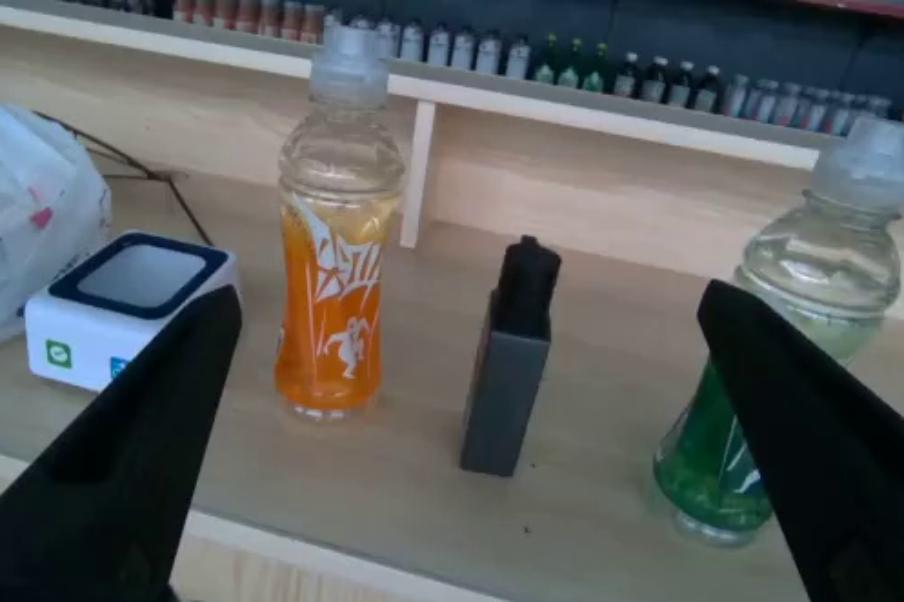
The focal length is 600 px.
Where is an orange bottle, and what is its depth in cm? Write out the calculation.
Location: (337, 237)
Opposite edges: (281, 219), (392, 221)
Apparent size = sqrt((392 - 281)^2 + (221 - 219)^2) = 111 px
Physical size: about 6.0 cm
Depth = focal length * physical size / apparent size = 600 * 6.0 / 111 = 32.4 cm
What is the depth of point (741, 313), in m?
0.112
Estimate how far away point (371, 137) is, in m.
0.312
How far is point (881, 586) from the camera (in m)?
0.075
